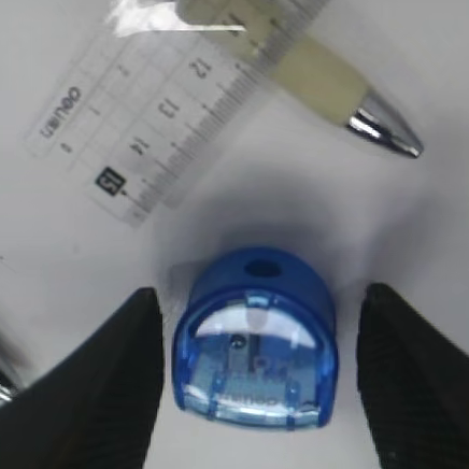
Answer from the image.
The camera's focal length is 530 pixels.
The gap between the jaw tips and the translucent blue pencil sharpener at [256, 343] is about 1.1 centimeters.
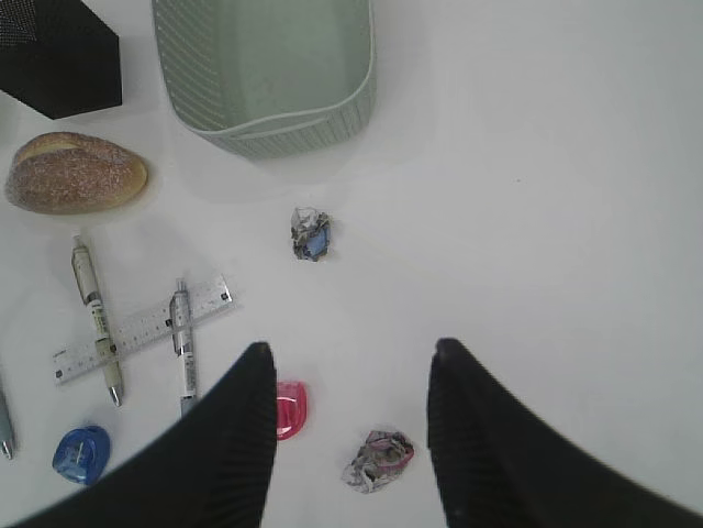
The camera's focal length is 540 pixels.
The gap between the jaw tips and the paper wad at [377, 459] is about 28.7 centimeters.
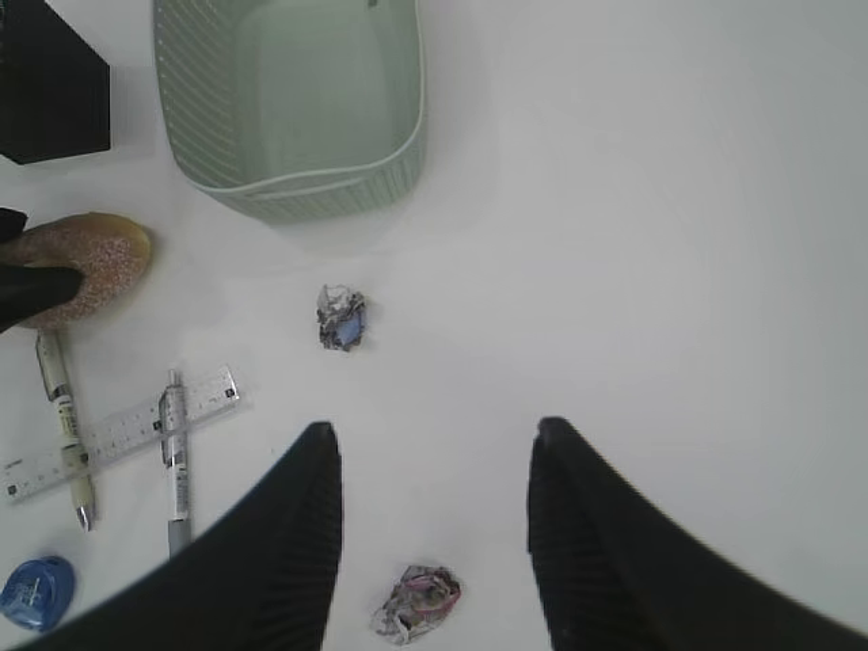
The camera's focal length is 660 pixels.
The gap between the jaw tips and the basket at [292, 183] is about 27.6 centimeters.
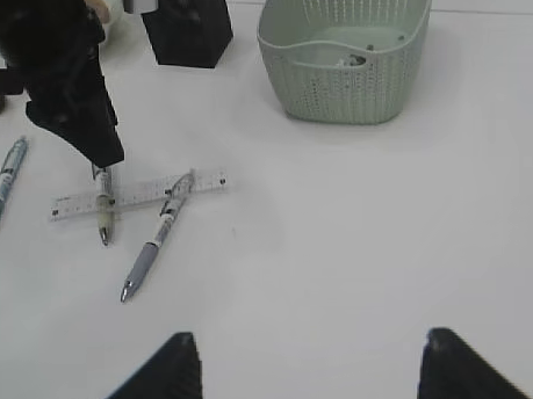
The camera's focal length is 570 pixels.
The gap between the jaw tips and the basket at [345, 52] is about 44.1 centimeters.
